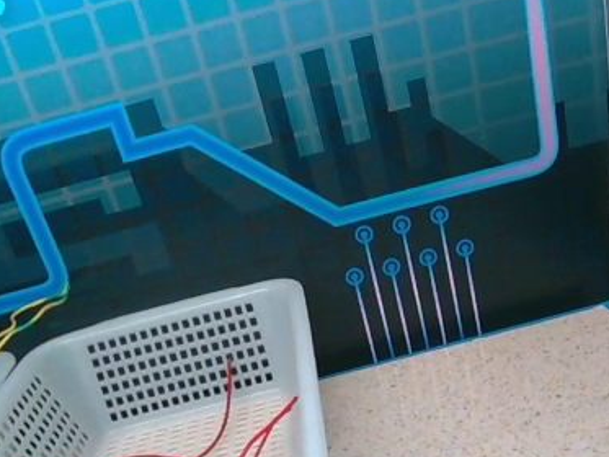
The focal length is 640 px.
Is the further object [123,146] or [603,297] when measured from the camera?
[603,297]

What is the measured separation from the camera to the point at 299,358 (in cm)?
44.8

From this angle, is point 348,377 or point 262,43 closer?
point 262,43

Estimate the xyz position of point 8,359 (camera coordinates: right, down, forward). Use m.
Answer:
(-0.274, 0.122, 0.594)

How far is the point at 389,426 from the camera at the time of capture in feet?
1.693

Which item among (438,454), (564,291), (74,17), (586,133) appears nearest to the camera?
(438,454)

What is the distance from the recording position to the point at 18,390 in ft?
1.759

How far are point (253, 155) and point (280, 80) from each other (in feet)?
0.224

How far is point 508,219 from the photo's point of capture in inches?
23.93

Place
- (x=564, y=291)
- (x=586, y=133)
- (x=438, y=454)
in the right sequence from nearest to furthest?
(x=438, y=454), (x=586, y=133), (x=564, y=291)

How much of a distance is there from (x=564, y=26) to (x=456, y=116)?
0.383 ft

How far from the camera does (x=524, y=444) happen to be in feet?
1.482

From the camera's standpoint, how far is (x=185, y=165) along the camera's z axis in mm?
580

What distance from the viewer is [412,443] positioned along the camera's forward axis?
0.488 meters

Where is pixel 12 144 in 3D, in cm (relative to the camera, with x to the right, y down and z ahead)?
(-25.0, -7.1, 56.8)

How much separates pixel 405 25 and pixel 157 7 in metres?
0.205

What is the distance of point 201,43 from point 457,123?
23.2 centimetres

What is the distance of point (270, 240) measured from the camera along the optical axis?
0.603 metres

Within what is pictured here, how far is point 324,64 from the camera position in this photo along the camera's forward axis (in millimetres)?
561

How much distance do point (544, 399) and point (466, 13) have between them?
1.075 feet

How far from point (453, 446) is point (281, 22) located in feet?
1.215

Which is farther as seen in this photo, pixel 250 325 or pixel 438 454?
pixel 250 325

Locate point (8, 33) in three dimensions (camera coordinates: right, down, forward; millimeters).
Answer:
(-239, -156, 545)
